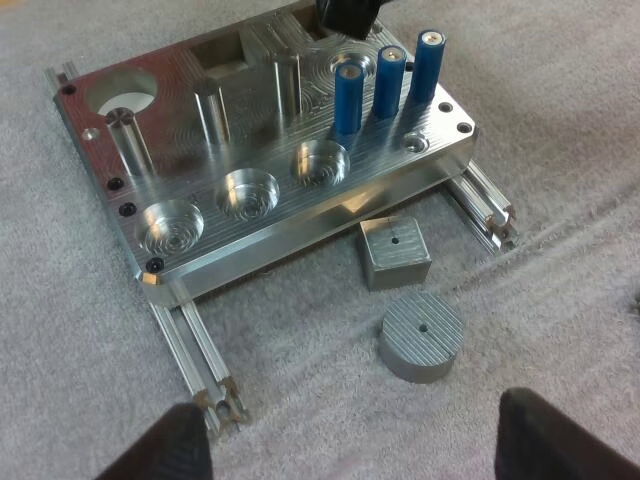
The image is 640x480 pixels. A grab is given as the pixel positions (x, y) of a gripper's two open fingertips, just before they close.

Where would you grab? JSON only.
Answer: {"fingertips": [[258, 95], [316, 93]]}

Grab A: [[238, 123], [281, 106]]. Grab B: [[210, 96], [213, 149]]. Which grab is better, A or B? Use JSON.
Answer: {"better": "B", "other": "finger_hits_object"}

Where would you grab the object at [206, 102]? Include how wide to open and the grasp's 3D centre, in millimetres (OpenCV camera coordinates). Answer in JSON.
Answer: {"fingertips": [[183, 127], [242, 117]], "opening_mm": 38, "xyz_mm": [-77, -84, 396]}

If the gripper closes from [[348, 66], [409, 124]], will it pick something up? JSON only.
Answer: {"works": true}

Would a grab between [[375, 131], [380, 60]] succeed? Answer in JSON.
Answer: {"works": false, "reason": "blocked"}

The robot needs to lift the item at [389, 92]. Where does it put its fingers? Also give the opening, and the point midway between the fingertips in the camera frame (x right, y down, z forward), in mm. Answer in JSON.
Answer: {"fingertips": [[372, 75], [402, 104]], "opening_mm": 33, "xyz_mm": [37, -108, 410]}

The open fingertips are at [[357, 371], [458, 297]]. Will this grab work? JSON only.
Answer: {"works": true}

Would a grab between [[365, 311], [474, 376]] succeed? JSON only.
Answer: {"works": true}

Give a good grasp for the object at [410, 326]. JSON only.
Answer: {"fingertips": [[365, 323], [472, 361]]}

